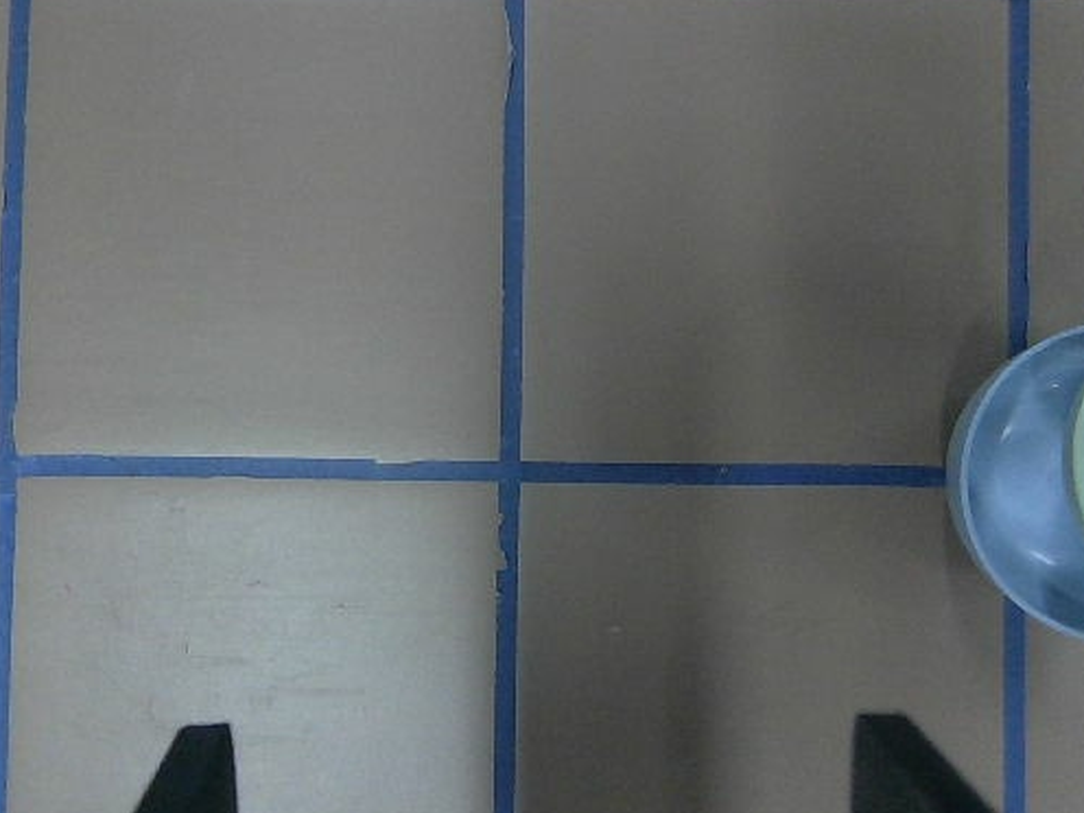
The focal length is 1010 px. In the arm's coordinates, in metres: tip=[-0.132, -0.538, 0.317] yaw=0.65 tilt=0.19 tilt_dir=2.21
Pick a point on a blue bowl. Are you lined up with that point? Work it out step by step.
Blue bowl: pixel (1012, 505)
Going straight down, the gripper lands at: (490, 553)
Error right in the picture ≈ 0.245 m
Error up in the picture ≈ 0.018 m
Picture right, in the arm's axes = (cos(yaw), sin(yaw)) = (cos(0.65), sin(0.65)) = (0.796, 0.605)
Picture up, in the arm's axes = (-sin(yaw), cos(yaw)) = (-0.605, 0.796)
Move = error right × picture right + error up × picture up = 0.245 × (0.796, 0.605) + 0.018 × (-0.605, 0.796) = (0.184, 0.163) m
Goal = tip + move = (-0.132, -0.538) + (0.184, 0.163) = (0.052, -0.375) m
Distance to move = √(0.184² + 0.163²) = 0.246 m
Lined up (within 0.02 m)? 0.246 ≥ 0.02, so no
